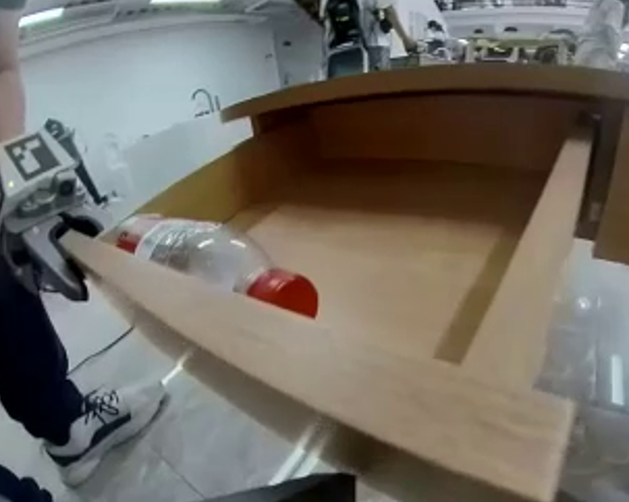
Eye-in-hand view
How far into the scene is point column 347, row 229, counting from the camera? Around 10.4 inches.
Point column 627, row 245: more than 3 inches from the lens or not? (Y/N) Y.
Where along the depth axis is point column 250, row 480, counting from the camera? Around 17.0 inches.
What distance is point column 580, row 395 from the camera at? Around 13.5 inches.
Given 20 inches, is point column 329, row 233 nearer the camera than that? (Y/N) Y.
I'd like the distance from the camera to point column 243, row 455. Around 18.8 inches.
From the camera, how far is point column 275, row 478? Around 16.5 inches.
